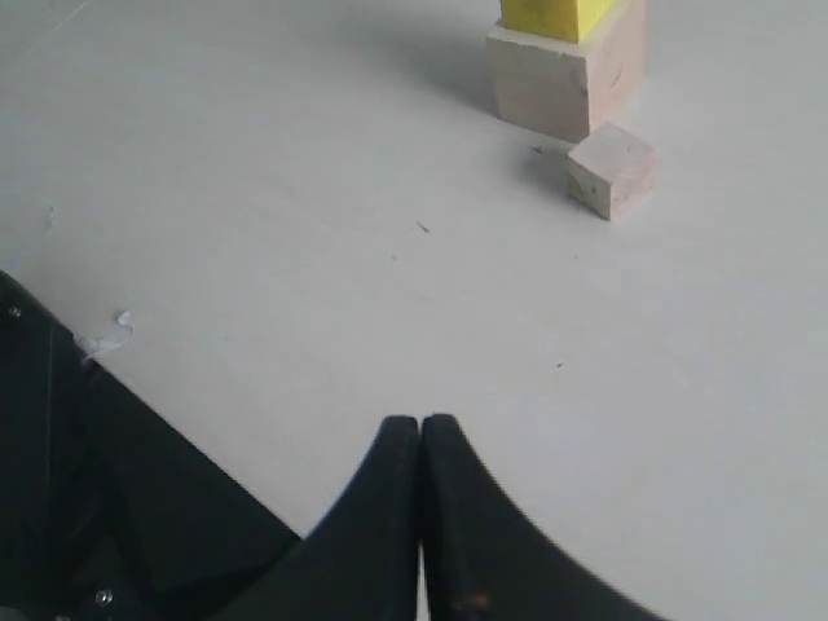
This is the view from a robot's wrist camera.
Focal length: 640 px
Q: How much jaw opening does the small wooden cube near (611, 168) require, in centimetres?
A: 5.3
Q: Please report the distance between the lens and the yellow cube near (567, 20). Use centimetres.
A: 41.1
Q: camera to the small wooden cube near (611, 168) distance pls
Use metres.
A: 0.410
